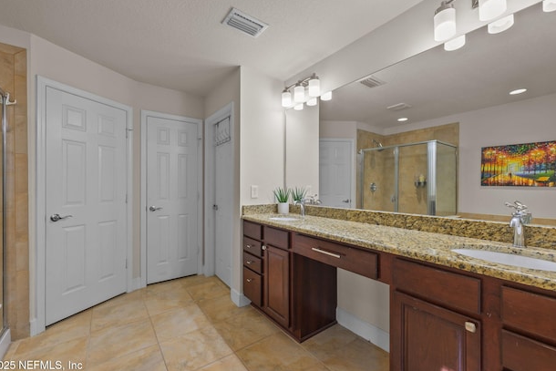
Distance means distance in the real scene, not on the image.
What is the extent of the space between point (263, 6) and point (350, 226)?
1601mm

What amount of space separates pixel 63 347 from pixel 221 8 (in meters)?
2.63

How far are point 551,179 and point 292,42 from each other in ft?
5.96

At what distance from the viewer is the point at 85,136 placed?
2207mm

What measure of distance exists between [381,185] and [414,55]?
0.87m

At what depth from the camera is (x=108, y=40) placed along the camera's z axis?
1953 millimetres

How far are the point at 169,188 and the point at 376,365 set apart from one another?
2.61 m

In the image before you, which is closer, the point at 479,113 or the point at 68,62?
the point at 479,113

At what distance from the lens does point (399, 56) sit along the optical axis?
1.67 meters

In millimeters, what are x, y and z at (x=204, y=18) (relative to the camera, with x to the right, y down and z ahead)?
(-523, -1182, 1711)

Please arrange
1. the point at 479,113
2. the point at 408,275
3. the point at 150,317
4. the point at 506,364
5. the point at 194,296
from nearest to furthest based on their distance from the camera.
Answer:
1. the point at 506,364
2. the point at 408,275
3. the point at 479,113
4. the point at 150,317
5. the point at 194,296

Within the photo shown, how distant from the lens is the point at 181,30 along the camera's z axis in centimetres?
183

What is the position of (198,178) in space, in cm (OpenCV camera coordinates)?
(-103, -9, 307)

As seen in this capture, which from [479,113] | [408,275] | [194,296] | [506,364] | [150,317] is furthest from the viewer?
[194,296]

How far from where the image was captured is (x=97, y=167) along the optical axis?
230 centimetres

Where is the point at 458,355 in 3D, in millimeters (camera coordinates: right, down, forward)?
(682, 644, 921)

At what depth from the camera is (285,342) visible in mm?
1780

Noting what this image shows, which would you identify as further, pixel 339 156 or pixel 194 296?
pixel 194 296

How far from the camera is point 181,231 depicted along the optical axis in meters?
2.97

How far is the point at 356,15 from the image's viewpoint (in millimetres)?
1678

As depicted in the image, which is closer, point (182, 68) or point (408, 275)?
point (408, 275)

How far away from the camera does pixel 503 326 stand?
818 mm

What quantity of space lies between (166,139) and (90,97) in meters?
0.80
